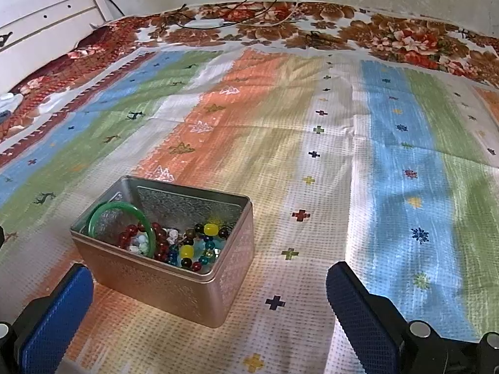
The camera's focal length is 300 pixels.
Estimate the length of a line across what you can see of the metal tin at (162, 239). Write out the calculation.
Physical size ≈ 11.2 cm
Endpoints: (140, 300), (183, 185)
Size in the image = √((183 - 140)² + (300 - 185)²) = 123 px
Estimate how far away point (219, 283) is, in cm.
20.3
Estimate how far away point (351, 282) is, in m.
0.094
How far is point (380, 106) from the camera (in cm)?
47.5
